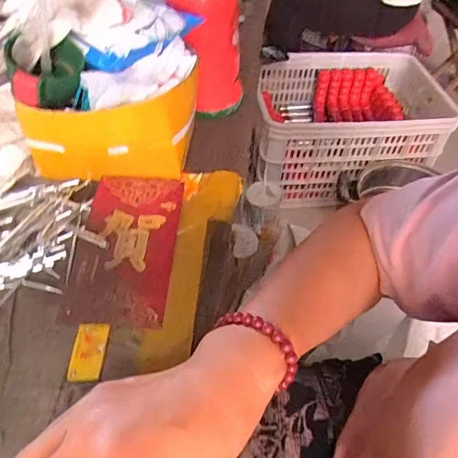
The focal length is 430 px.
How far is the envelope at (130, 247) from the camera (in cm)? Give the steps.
Edge pixels: (134, 178), (110, 325)
True size ≈ 13.7 cm
Size in the image = √((134 − 110)² + (325 − 178)²) = 149 px
Depth = focal length × true size / size in the image = 430 × 13.7 / 149 = 39.5 cm
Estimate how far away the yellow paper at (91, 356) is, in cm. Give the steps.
Edge pixels: (94, 324), (82, 382)
True size ≈ 4.6 cm
Size in the image = √((94 − 82)² + (382 − 324)²) = 59 px
Depth = focal length × true size / size in the image = 430 × 4.6 / 59 = 33.5 cm
